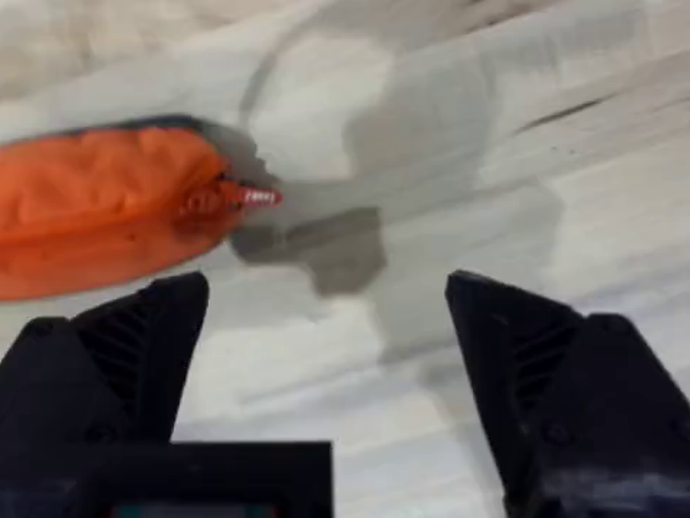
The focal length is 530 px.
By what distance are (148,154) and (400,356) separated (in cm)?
19.4

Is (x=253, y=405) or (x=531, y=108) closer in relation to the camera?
(x=531, y=108)

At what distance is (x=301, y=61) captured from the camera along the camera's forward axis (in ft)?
0.95

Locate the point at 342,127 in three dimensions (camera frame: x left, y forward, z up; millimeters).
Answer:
(1, 300, 75)

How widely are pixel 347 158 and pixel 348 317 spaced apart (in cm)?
9.8

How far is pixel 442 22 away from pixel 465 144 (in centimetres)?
6.7

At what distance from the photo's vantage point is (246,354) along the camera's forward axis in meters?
0.34

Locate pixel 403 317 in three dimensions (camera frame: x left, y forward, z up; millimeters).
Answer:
(-36, 331, -36)

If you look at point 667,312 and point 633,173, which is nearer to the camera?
point 633,173

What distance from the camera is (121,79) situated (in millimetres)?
291

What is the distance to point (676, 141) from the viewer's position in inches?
11.93

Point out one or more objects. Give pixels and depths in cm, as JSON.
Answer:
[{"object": "bag", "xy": [29, 216], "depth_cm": 22.2}]

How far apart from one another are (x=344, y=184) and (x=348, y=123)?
0.04m

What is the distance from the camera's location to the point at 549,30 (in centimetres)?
28.7

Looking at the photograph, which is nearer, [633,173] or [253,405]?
[633,173]

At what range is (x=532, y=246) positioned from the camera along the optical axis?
0.32 m

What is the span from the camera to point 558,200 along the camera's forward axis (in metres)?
0.31

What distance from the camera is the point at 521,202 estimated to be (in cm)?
31.2
